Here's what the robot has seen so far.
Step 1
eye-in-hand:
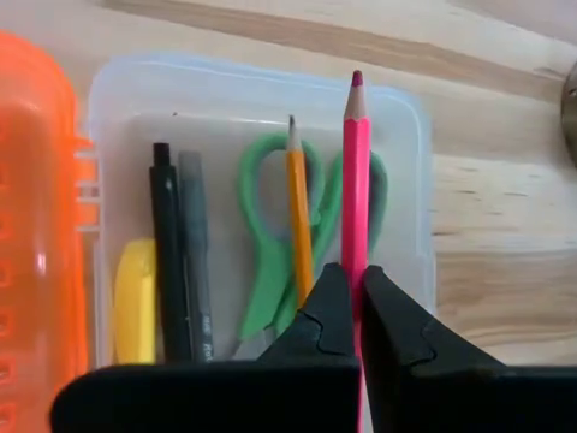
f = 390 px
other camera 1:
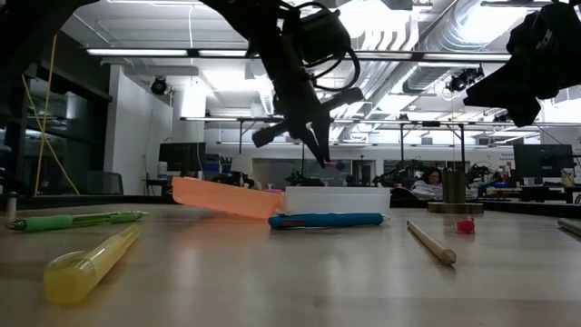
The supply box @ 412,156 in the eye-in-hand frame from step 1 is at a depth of 212 mm.
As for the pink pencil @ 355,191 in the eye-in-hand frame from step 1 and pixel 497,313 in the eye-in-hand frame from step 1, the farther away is pixel 497,313 in the eye-in-hand frame from step 1.
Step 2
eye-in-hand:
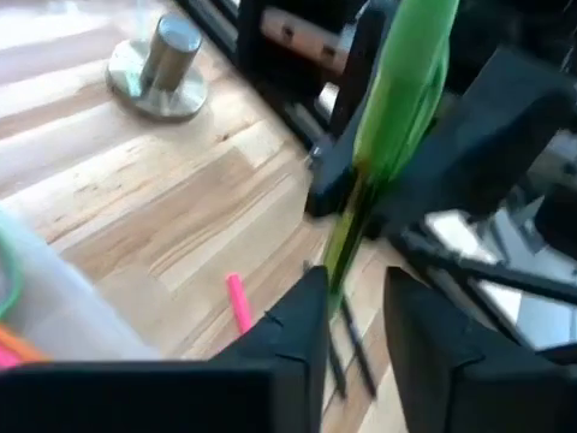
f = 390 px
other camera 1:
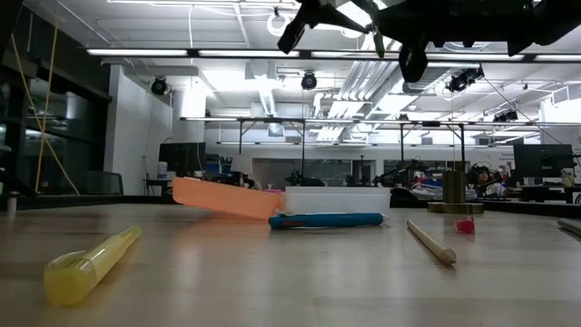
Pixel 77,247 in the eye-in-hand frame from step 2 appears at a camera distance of 323 mm.
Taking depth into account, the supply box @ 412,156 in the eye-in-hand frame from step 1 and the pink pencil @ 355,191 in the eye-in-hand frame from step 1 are 129 mm apart.
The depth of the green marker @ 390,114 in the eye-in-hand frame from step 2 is 87 mm.
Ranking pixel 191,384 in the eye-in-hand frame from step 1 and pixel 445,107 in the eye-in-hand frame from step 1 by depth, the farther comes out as pixel 445,107 in the eye-in-hand frame from step 1.
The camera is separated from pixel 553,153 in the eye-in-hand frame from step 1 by 255 mm.
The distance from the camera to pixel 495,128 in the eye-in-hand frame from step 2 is 115 mm.
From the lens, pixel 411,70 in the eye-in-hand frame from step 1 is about 211 mm away.
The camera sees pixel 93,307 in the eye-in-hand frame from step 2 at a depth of 308 mm.
